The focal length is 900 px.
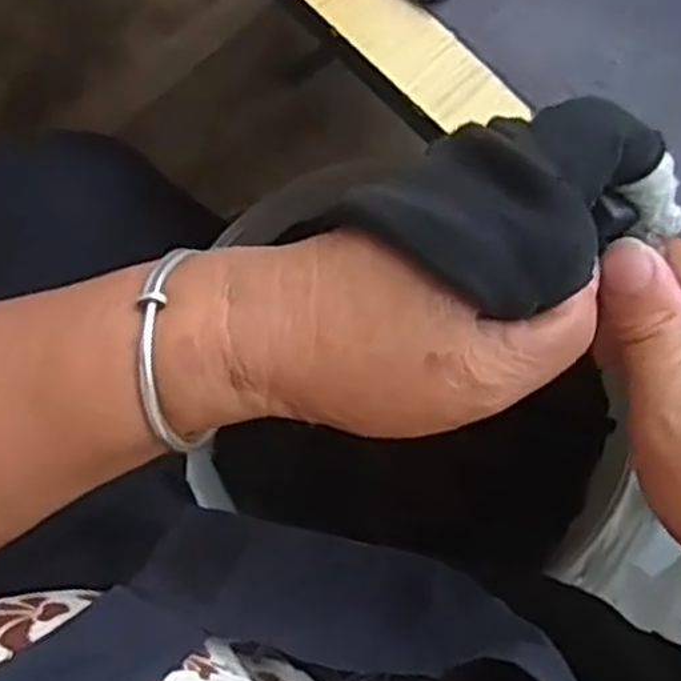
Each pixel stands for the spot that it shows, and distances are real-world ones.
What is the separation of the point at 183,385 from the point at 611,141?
0.13 meters

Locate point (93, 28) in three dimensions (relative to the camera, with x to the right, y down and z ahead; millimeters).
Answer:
(-202, -259, 731)

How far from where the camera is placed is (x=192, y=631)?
0.890 ft

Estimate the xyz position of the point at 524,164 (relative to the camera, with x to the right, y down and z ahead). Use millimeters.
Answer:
(47, -45, 223)

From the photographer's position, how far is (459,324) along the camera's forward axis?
0.23 metres

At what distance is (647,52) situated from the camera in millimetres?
345

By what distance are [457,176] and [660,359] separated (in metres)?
0.08

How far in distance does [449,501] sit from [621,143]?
41.5cm

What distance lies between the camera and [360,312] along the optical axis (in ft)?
0.75

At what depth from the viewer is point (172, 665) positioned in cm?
25.6

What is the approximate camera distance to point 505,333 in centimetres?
23.4

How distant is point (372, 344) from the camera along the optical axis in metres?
0.23

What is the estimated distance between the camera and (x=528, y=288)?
8.80 inches

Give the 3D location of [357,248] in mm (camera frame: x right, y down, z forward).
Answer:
(5, -25, 235)

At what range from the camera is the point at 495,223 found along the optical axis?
21.9 cm
